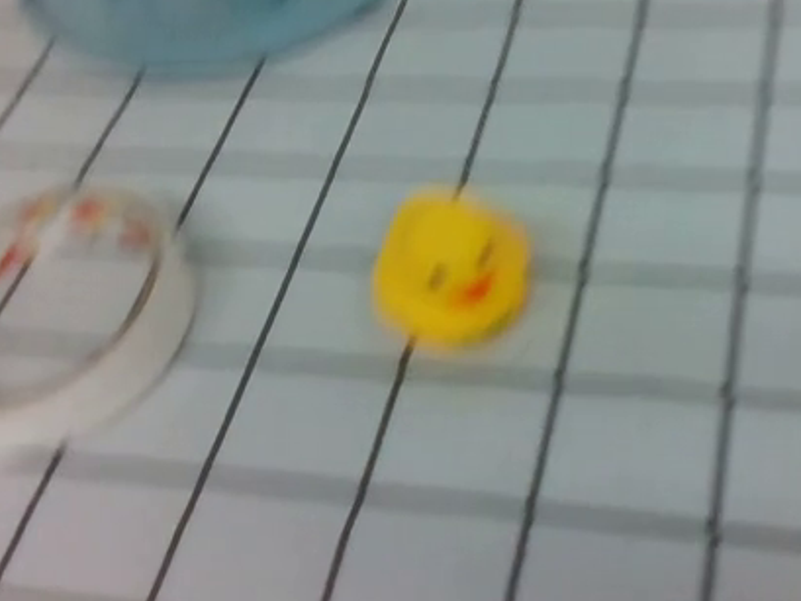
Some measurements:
Q1. width of the yellow duck seen at (453, 263)? I need it in cm. No need to be exact. Number only.
A1. 5

Q2. Can you tell how far the yellow duck seen at (453, 263) is from the camera? I need it in cm. No need to be exact. Number only.
A2. 34

